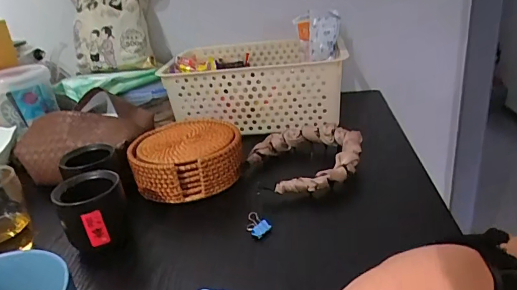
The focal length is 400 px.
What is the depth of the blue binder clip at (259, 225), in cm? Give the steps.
Opposite edges: (248, 214), (270, 230)
Physical size: about 3.0 cm
Size in the image = sqrt((270 - 248)^2 + (230 - 214)^2) = 27 px
Distance = focal length * physical size / size in the image = 400 * 3.0 / 27 = 44.4 cm
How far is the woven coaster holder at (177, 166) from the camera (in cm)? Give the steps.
Opposite edges: (126, 157), (242, 157)
Physical size: about 15.6 cm
Size in the image = 242 - 126 = 116 px
Distance = focal length * physical size / size in the image = 400 * 15.6 / 116 = 53.8 cm
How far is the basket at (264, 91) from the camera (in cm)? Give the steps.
Opposite edges: (155, 73), (349, 54)
Physical size: about 34.7 cm
Size in the image = sqrt((349 - 155)^2 + (73 - 54)^2) = 195 px
Distance = focal length * physical size / size in the image = 400 * 34.7 / 195 = 71.2 cm
